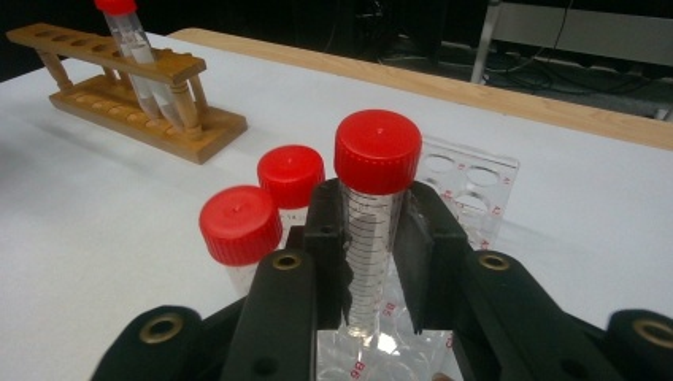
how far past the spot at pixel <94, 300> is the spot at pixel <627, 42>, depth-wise Roughly 1.095 meters
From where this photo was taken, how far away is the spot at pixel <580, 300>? Roughly 0.204 meters
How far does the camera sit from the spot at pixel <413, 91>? Roughly 0.442 meters
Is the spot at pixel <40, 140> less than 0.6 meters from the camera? Yes
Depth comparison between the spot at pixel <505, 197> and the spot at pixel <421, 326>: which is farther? The spot at pixel <505, 197>
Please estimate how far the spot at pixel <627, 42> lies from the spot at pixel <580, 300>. Roughly 1.600 meters
